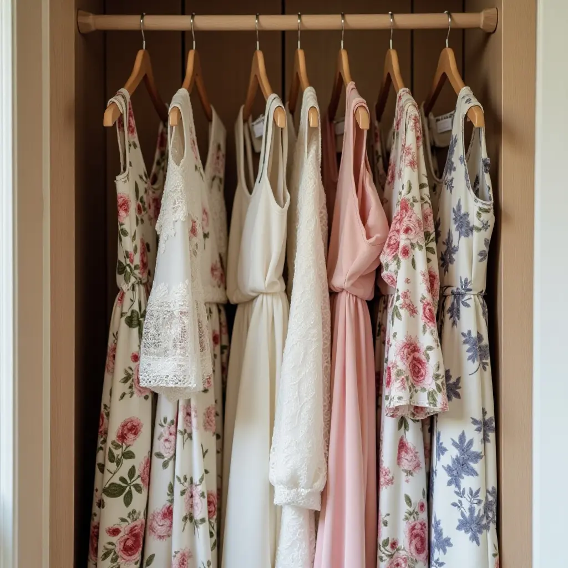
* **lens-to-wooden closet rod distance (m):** 1.84
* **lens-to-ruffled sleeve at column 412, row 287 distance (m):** 1.76
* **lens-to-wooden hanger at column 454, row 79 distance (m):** 1.85
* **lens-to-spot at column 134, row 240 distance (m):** 1.84
